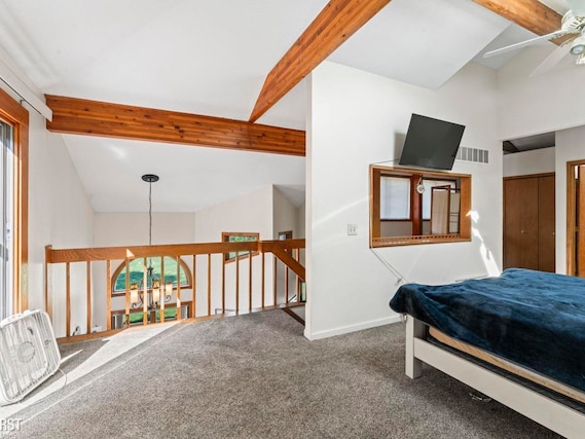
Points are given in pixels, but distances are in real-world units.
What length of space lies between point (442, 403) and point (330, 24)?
271 cm

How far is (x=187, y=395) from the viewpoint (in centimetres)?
184

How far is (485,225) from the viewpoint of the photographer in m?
3.91

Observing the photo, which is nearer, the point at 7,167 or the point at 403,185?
the point at 7,167

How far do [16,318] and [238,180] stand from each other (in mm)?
3361

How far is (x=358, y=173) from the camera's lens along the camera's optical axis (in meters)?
2.95

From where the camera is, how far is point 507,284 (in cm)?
213

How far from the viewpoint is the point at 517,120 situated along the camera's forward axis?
12.7 ft

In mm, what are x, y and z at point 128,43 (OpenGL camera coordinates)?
(-1349, 1443, -2340)

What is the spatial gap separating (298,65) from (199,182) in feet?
9.50

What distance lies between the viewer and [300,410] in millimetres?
1707

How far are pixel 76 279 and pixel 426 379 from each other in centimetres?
425

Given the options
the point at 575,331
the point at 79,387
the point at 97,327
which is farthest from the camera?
the point at 97,327

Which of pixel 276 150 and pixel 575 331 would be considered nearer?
pixel 575 331

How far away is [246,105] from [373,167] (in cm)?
171

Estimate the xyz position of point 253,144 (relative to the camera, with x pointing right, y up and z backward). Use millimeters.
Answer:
(-534, 1027, -3913)

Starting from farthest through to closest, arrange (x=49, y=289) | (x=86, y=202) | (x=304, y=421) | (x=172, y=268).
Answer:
(x=172, y=268) → (x=86, y=202) → (x=49, y=289) → (x=304, y=421)

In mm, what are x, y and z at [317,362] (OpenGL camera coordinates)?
(196, -1134, -2284)

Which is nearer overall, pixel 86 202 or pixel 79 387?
pixel 79 387

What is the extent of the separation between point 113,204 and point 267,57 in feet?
13.9

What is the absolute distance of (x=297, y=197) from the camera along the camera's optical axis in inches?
228

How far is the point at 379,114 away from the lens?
308 centimetres

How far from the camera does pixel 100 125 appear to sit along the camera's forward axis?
3.12m
